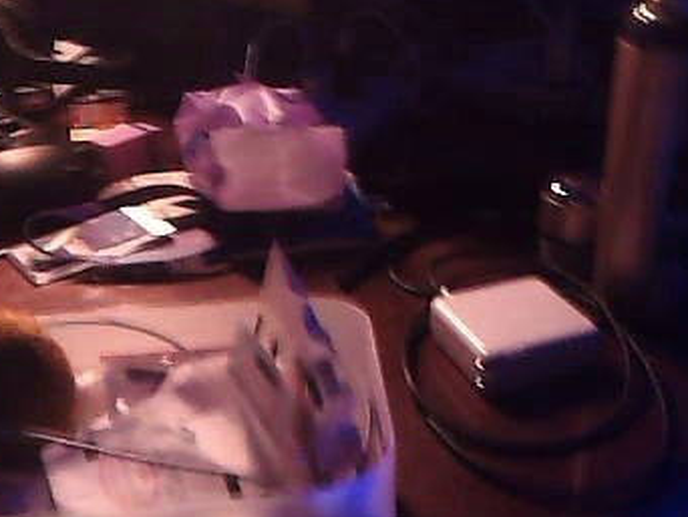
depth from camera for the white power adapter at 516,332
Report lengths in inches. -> About 20.6 inches
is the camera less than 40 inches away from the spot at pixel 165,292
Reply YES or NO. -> YES
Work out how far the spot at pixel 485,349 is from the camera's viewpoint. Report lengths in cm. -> About 50.9 centimetres
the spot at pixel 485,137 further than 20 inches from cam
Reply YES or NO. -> YES
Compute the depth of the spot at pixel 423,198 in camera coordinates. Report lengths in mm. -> About 771 millimetres
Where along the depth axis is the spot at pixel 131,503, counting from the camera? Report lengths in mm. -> About 345 millimetres
